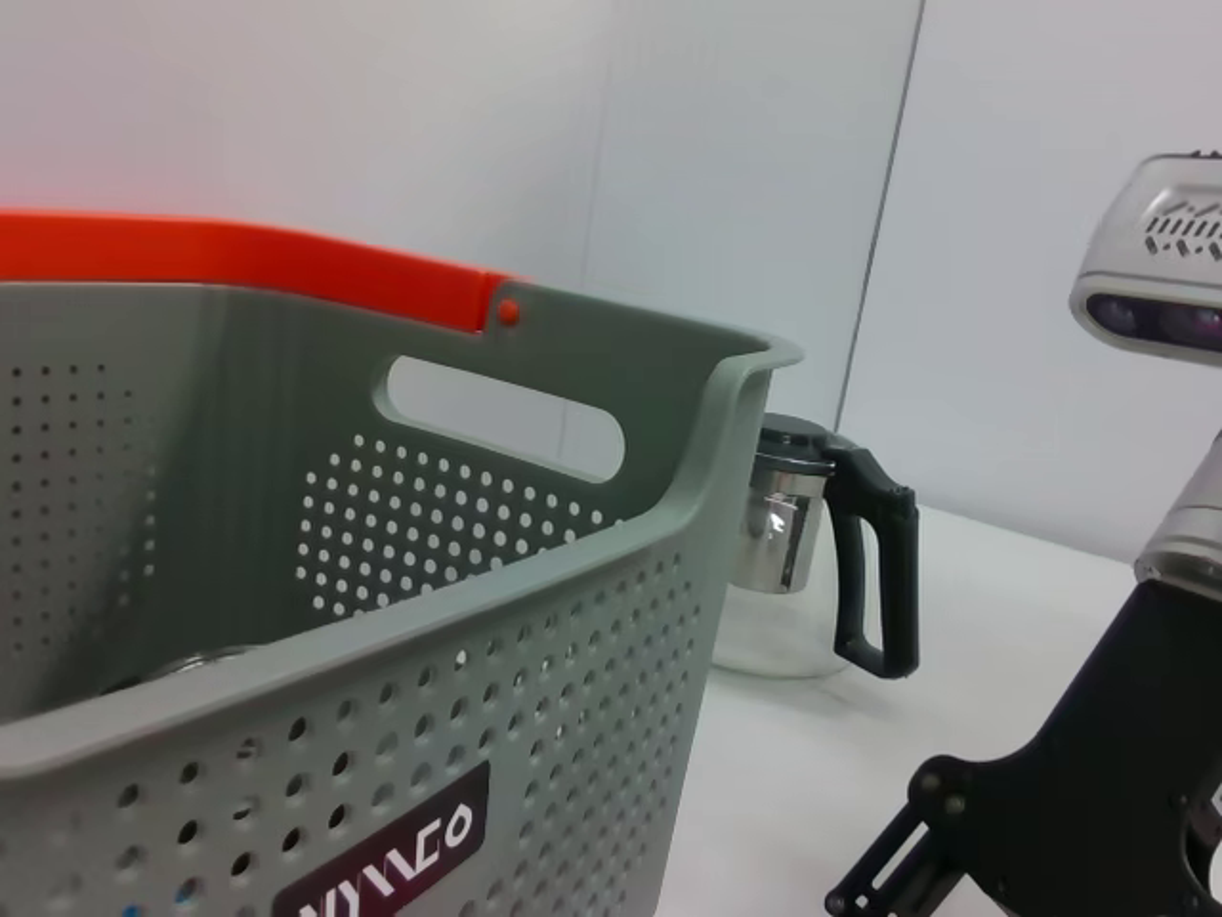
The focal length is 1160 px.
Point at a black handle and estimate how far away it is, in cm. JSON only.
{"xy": [860, 495], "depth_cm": 55.1}
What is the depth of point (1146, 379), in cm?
87.4
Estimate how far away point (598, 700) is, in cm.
28.3
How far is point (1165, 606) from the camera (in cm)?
29.8
